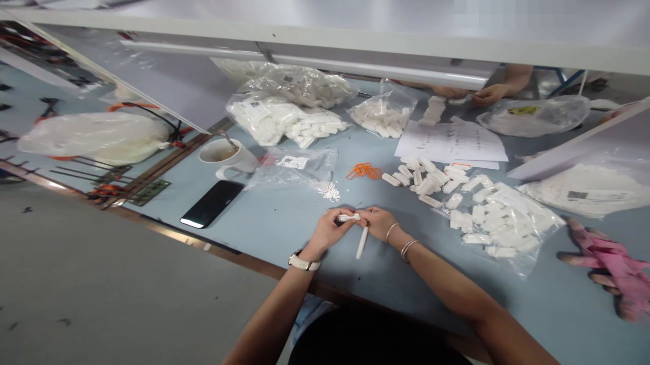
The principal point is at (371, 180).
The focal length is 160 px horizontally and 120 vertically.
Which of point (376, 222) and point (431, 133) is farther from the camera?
point (431, 133)

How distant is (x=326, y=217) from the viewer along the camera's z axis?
34.3 centimetres

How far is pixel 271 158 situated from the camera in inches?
19.22

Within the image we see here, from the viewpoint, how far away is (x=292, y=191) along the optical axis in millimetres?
439

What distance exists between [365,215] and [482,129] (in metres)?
0.523

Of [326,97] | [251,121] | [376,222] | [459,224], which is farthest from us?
[326,97]

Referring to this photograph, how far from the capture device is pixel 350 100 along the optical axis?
65.6 centimetres

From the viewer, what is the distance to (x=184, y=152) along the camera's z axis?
542mm

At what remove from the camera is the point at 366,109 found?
0.531 metres

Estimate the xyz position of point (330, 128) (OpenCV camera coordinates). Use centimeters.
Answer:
(-13.3, -22.6, 52.7)

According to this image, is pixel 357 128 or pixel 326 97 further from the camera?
pixel 326 97

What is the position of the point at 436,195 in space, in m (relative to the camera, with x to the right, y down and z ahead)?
(0.170, 0.051, 0.422)

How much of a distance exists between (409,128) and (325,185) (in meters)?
0.379

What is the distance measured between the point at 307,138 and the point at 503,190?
1.865 ft

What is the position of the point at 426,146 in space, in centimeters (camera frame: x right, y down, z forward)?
(17.7, -14.5, 51.3)

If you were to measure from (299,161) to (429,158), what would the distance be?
14.73 inches

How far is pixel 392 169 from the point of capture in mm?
473

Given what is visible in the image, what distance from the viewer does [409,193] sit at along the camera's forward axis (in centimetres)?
43.5

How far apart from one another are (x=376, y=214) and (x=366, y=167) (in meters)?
0.199

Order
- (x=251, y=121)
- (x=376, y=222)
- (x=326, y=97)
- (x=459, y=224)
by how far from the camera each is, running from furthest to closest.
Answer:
1. (x=326, y=97)
2. (x=251, y=121)
3. (x=459, y=224)
4. (x=376, y=222)

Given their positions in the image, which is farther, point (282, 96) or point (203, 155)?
point (282, 96)

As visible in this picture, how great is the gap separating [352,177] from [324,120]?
0.873 ft

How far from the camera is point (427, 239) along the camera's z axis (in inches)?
14.63
